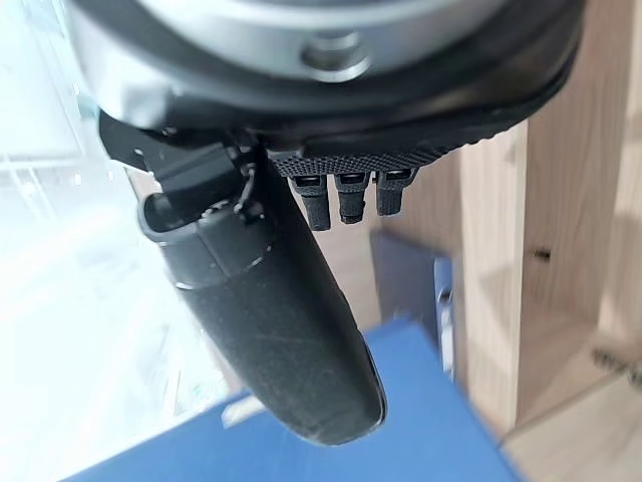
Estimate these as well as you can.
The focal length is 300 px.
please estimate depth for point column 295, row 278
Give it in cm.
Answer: It's roughly 6.4 centimetres from the lens.
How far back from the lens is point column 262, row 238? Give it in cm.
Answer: Estimated at 5.9 centimetres.
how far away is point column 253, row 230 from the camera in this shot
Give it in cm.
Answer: Around 5.8 centimetres.
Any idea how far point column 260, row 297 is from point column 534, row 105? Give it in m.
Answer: Best guess: 0.066 metres.
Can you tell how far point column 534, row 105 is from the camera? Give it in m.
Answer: I'd say 0.059 metres.
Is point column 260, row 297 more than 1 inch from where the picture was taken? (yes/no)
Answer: Yes.
